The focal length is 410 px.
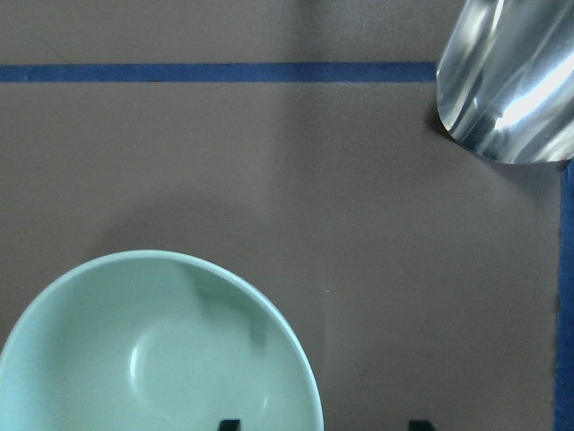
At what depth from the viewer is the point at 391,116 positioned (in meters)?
0.211

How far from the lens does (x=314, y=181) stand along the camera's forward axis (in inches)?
8.48

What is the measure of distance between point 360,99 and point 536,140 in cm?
8.4

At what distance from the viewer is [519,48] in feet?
0.589

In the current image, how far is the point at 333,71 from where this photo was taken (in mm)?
215

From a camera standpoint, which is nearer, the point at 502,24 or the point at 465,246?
the point at 502,24

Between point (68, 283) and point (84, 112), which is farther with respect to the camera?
point (84, 112)

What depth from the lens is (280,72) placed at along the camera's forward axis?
21.9 centimetres

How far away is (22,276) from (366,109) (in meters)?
0.213

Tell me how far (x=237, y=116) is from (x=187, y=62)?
0.135ft

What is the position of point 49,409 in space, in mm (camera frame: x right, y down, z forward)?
(-108, 88, 187)

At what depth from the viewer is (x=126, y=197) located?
9.01 inches

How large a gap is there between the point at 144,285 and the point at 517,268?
0.588 ft

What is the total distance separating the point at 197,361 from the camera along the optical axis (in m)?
0.207

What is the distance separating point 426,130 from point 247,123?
92 millimetres

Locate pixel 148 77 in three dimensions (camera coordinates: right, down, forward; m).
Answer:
(-0.077, -0.075, 0.228)

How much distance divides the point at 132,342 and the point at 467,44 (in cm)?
21.3

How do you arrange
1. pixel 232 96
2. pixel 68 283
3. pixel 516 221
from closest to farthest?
pixel 68 283
pixel 516 221
pixel 232 96

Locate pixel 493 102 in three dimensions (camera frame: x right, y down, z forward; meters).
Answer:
(0.094, -0.051, 0.188)

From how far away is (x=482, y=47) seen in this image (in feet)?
0.605

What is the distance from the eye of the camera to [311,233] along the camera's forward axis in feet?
0.705

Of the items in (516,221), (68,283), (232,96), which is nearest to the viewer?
(68,283)

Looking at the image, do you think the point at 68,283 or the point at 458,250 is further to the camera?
the point at 458,250
